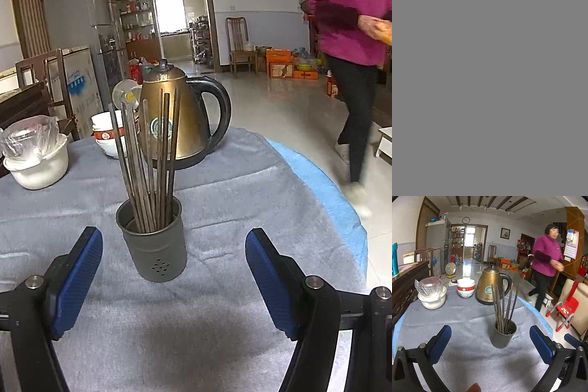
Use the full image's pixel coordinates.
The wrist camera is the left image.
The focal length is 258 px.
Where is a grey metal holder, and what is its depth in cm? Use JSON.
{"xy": [152, 244], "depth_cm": 28.2}
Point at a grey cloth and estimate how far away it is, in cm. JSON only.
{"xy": [126, 348], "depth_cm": 24.0}
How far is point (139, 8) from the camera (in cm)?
404.1
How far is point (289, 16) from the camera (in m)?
3.785
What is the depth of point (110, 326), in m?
0.267
